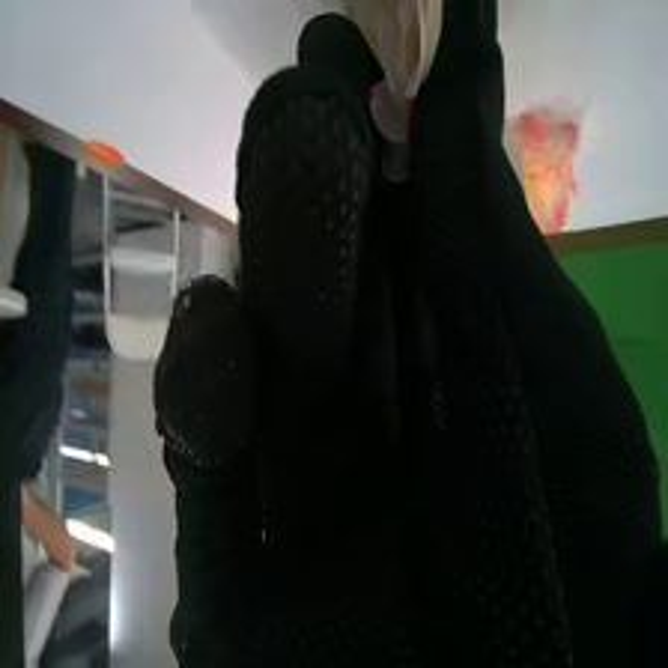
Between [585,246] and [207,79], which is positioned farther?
[585,246]

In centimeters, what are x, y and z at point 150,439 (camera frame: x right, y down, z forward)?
(-167.3, 54.5, 300.2)

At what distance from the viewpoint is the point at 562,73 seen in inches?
4.67

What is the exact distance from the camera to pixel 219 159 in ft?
0.57

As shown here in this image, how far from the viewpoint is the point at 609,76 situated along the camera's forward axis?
11.9cm

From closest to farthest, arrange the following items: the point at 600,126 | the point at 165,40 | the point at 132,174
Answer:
the point at 165,40 → the point at 600,126 → the point at 132,174

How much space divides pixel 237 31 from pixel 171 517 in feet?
10.80

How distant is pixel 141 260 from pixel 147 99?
8.297 ft

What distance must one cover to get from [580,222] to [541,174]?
0.390ft

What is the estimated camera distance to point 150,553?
2990mm

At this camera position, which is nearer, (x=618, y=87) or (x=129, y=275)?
(x=618, y=87)

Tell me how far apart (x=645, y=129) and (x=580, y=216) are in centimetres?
8.5

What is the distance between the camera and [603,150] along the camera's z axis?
160 mm

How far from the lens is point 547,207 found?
0.15 meters

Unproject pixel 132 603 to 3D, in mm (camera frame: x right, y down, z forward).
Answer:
(-1884, 1409, 3074)

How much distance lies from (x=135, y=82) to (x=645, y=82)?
189mm

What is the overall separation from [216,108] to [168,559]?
3338 millimetres

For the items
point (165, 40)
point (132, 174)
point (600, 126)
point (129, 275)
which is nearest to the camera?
point (165, 40)

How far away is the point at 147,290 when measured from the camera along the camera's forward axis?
93.88 inches

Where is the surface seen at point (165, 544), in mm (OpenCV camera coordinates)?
(-1508, 1049, 2937)

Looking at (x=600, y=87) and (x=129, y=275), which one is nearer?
(x=600, y=87)

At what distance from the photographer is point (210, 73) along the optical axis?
0.405 feet

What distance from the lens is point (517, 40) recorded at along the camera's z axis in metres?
0.11
